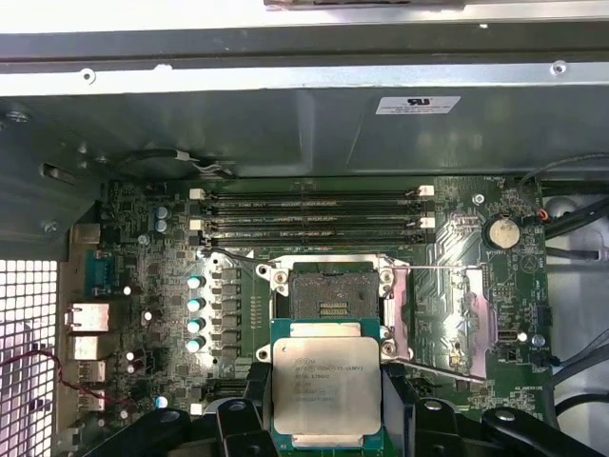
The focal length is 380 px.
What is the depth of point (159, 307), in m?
0.253
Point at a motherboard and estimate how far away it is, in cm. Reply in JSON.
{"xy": [219, 275], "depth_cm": 25.2}
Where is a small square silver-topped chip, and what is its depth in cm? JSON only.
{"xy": [326, 378], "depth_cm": 15.0}
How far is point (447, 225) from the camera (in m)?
0.253
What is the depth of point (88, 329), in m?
0.224
